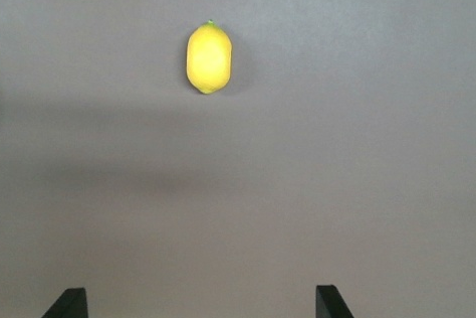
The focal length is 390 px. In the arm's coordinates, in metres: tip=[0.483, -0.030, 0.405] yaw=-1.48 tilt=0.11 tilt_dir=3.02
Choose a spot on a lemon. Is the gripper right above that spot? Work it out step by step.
Lemon: at (209, 42)
Where the gripper would land: (224, 127)
Gap right in the picture ~ -0.016 m
Gap up in the picture ~ 0.115 m
Picture right, in the arm's axes = (cos(yaw), sin(yaw)) = (cos(-1.48), sin(-1.48)) = (0.091, -0.996)
Picture up, in the arm's axes = (-sin(yaw), cos(yaw)) = (0.996, 0.091)
Move = gap right * picture right + gap up * picture up = -0.016 * (0.091, -0.996) + 0.115 * (0.996, 0.091) = (0.113, 0.026) m
Goal = tip + move = (0.483, -0.030) + (0.113, 0.026) = (0.596, -0.004) m
Length of the move = sqrt(0.113**2 + 0.026**2) = 0.116 m
Lined up (within 0.02 m)? 0.116 >= 0.02, so no
